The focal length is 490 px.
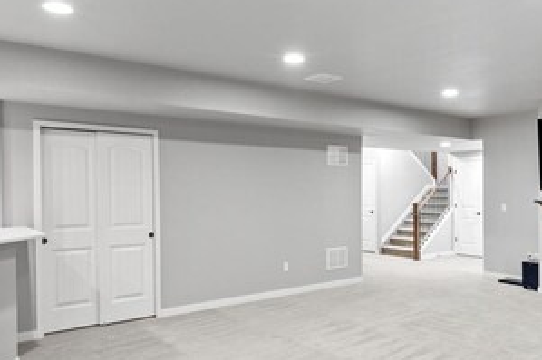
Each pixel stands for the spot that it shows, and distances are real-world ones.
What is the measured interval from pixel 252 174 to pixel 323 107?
4.04 ft

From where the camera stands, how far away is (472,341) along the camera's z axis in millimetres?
4432

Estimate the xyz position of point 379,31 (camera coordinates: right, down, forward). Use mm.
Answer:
(834, -1120, 3704)

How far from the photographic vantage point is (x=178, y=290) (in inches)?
227

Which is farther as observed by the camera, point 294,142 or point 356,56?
point 294,142

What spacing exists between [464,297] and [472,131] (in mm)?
3110

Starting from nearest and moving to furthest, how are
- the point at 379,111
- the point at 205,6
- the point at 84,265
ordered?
the point at 205,6
the point at 84,265
the point at 379,111

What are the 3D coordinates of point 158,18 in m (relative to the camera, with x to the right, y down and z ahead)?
(-0.76, -1.12, 3.51)

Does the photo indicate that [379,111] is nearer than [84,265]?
No

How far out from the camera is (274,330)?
196 inches

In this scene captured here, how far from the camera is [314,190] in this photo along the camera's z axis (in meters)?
6.94

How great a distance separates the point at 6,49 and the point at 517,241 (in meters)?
7.04

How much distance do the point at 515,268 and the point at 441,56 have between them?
4536 millimetres

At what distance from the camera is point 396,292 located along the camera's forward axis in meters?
6.71

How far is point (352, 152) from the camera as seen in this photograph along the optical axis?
737 centimetres

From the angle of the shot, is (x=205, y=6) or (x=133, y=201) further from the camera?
(x=133, y=201)

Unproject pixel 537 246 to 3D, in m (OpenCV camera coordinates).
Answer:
(4.01, 1.01, 7.14)

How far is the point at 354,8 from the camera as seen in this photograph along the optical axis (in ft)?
10.6

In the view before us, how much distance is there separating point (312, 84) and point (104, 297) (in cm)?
320

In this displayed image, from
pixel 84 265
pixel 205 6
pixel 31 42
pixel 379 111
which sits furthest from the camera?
pixel 379 111

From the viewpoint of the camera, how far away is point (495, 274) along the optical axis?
304 inches

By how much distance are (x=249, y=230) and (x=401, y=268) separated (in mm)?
3723

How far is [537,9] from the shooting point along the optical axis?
3.19 meters
